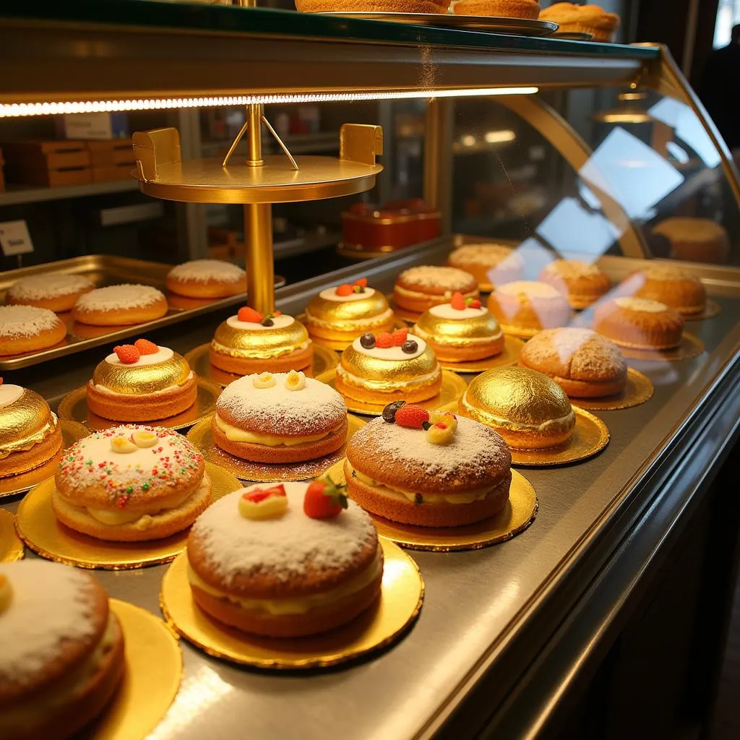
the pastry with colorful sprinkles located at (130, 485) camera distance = 714 millimeters
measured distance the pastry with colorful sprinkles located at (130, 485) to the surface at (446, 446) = 196 millimeters
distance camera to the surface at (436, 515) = 751 millimeters
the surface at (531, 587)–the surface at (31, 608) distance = 275 millimeters
